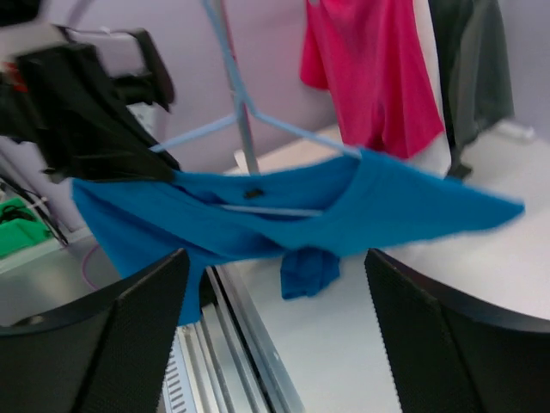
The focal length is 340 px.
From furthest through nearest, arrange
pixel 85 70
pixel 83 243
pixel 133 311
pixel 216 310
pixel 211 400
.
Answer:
pixel 83 243, pixel 216 310, pixel 211 400, pixel 85 70, pixel 133 311

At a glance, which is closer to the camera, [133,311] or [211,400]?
[133,311]

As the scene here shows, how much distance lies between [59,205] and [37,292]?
0.662 ft

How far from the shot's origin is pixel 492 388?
6.3 cm

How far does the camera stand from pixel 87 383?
72 millimetres

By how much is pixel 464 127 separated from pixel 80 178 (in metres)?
0.49

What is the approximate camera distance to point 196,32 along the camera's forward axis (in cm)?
70.5

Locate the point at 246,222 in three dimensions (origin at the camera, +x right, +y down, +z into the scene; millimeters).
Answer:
(-29, 11, 307)

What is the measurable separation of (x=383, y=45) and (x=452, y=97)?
5.25 inches

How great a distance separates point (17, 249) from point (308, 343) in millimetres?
754

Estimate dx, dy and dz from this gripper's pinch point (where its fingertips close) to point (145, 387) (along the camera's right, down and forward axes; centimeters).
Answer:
(-3.9, 3.5, -4.7)

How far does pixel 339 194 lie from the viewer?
285mm

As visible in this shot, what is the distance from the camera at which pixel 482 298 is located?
0.49 meters

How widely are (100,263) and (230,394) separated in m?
0.43

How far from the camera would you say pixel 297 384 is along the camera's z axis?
0.46m

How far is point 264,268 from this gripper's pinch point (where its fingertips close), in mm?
474

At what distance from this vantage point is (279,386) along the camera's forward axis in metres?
0.46

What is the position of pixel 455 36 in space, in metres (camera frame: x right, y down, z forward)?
(0.251, -0.246, 0.471)

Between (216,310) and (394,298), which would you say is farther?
(216,310)

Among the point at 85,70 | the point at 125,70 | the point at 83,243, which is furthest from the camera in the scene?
the point at 83,243

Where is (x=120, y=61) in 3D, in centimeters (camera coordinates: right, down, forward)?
(-23.3, -21.9, 49.2)

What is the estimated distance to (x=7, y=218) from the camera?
0.83 metres

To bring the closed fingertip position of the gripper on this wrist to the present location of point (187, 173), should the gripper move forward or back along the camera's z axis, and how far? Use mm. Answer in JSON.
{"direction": "forward", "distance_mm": 124}

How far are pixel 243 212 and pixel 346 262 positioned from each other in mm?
335

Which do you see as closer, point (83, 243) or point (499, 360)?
point (499, 360)

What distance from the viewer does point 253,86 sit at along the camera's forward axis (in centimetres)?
82.1

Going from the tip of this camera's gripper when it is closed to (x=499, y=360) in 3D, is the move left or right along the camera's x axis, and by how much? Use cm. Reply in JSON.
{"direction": "right", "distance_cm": 4.1}
